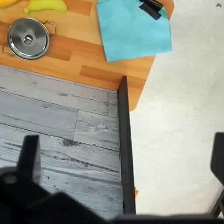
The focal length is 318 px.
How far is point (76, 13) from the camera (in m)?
0.720
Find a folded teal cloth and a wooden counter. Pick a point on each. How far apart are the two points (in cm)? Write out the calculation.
Folded teal cloth: at (132, 30), depth ≈ 70.8 cm
Wooden counter: at (78, 36), depth ≈ 74.9 cm
Difference in the image plane ≈ 11.9 cm
Depth difference = 74.9 − 70.8 = 4.1 cm
Distance = √(difference in the image plane² + depth difference²) = √(11.9² + 4.1²) = 12.6 cm
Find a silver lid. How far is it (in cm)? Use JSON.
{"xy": [28, 38], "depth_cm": 75.0}
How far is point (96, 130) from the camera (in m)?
0.648
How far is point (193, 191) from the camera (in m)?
1.681
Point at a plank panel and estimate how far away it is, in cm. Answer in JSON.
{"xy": [48, 123], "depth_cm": 63.2}
